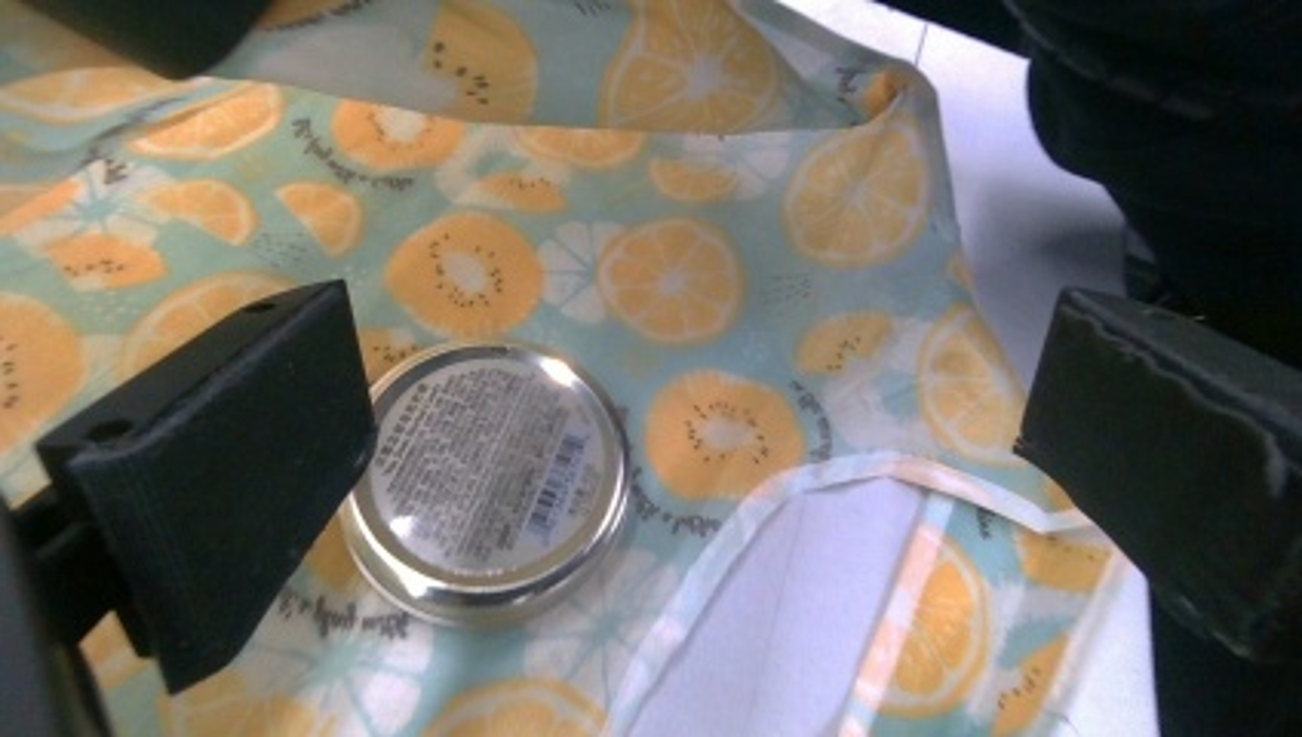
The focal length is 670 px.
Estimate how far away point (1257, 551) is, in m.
0.061
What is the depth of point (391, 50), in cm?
10.3
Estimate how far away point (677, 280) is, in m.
0.222
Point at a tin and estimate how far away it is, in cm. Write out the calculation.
Position in the image: (486, 505)
Opposite edges: (485, 345), (485, 624)
Span in the image = 624 - 345 = 279 px
Actual span ≈ 6.8 cm
Depth = focal length · actual span / span in the image = 670 · 6.8 / 279 = 16.3 cm
